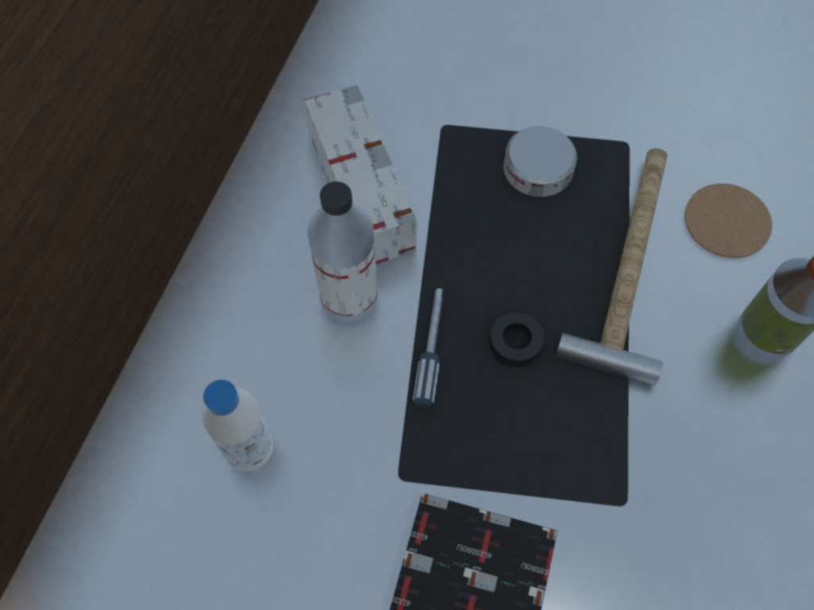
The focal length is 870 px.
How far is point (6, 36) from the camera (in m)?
0.853
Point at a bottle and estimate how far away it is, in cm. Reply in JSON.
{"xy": [343, 254], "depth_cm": 85.1}
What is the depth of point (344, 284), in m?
0.902
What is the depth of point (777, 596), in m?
0.852
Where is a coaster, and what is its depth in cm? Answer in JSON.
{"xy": [728, 220], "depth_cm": 103.8}
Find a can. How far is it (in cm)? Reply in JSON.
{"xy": [540, 161], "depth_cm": 103.8}
